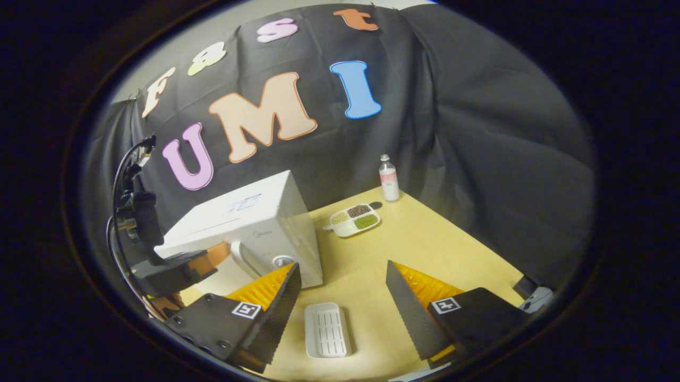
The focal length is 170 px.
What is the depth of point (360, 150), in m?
0.66
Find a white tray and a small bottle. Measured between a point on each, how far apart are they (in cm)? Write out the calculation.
White tray: at (346, 228), depth: about 52.8 cm
Small bottle: at (388, 171), depth: about 55.0 cm
Offset across the image: about 25.7 cm
Depth offset = 55.0 - 52.8 = 2.2 cm
Straight-line distance = sqrt(offset across the image^2 + depth offset^2) = sqrt(25.7^2 + 2.2^2) = 25.8 cm
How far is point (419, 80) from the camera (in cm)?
54.4
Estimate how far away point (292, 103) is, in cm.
50.9
